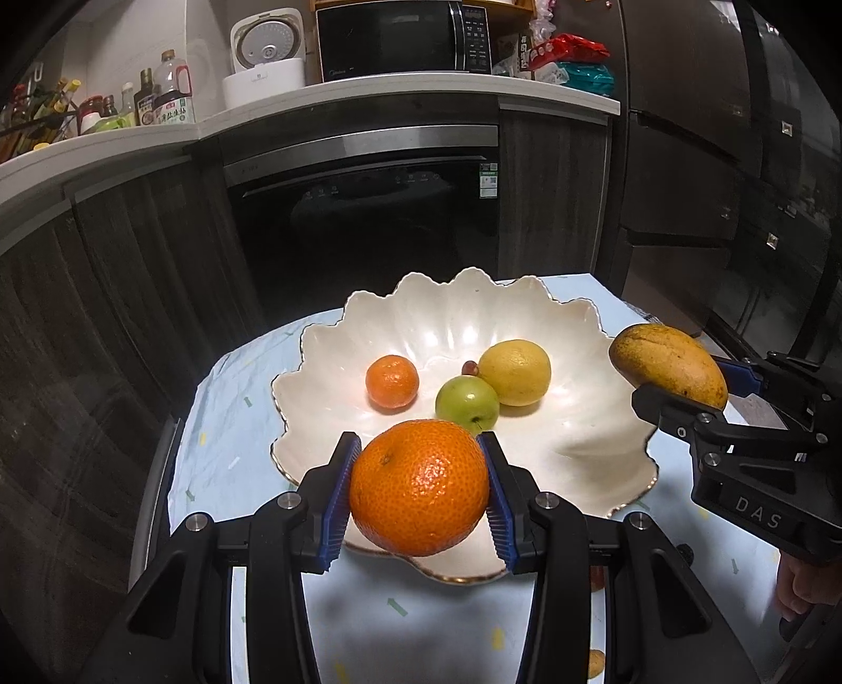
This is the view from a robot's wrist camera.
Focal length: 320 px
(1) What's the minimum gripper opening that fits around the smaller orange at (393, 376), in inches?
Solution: 1.7 in
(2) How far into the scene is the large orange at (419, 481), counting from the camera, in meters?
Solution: 0.083 m
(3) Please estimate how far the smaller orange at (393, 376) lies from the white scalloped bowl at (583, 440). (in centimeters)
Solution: 16.3 cm
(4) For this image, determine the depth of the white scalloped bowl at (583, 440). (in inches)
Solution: 9.0 in
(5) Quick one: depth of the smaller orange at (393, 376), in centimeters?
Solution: 26.0 cm
